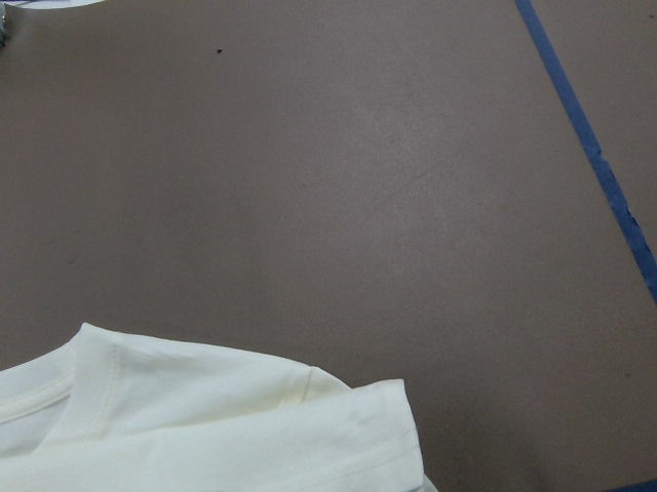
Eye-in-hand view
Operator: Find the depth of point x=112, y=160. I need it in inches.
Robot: Around 12.3 in
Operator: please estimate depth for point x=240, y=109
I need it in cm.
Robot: Around 31.6 cm
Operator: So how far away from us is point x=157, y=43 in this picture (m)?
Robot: Around 0.343 m
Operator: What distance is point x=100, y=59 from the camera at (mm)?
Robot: Around 343 mm
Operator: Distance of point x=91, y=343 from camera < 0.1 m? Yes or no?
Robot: No
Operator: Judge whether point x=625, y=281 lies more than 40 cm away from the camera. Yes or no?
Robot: No
